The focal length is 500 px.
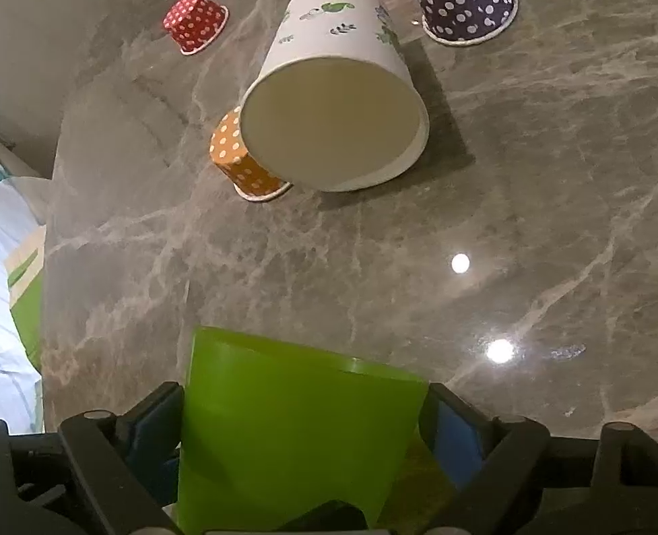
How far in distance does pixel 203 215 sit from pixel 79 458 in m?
0.206

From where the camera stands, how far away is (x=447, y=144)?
19.8cm

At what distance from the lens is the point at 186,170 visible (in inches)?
11.63

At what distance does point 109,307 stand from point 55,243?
12.8cm

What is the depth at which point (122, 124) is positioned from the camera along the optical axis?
1.230 ft

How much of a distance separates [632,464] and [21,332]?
0.564 meters

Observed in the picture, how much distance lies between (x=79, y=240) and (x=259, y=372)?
0.298 meters

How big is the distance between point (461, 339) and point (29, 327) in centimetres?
48.4

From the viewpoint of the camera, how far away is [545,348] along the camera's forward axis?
151 millimetres

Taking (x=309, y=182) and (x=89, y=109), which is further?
(x=89, y=109)

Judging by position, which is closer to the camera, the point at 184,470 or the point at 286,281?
the point at 184,470

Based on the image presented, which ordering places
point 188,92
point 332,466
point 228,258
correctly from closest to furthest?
point 332,466 → point 228,258 → point 188,92

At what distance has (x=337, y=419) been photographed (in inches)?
4.14

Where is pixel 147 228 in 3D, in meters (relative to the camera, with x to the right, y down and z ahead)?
(-0.112, -0.025, 0.297)

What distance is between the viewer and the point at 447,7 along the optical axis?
0.198 meters

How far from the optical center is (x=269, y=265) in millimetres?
228

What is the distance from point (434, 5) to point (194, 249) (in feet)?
0.567

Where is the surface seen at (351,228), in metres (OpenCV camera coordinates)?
(0.009, -0.016, 0.211)

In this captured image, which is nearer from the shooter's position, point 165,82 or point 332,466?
point 332,466

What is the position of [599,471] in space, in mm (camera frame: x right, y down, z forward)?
(45, 34, 70)

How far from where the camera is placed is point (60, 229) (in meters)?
0.376

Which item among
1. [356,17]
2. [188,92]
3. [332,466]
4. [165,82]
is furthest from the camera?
[165,82]

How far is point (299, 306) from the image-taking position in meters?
0.211
